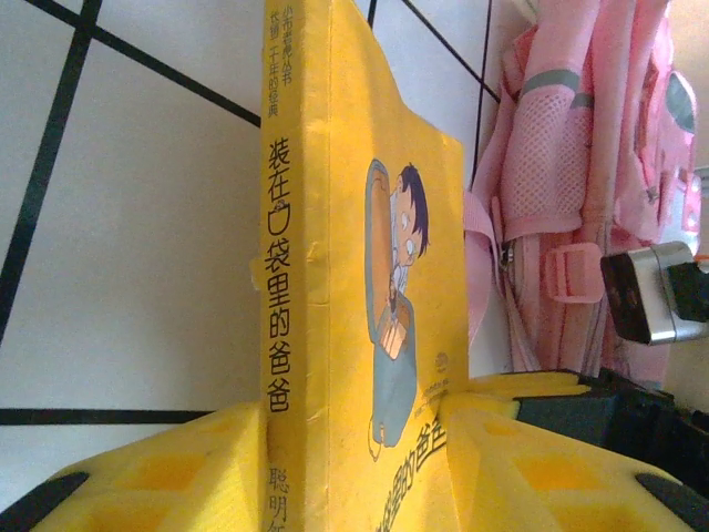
- the backpack located at (584, 176) L/R of the jaws: right
- fingers to the backpack located at (584, 176) forward along the tool axis: 7 inches
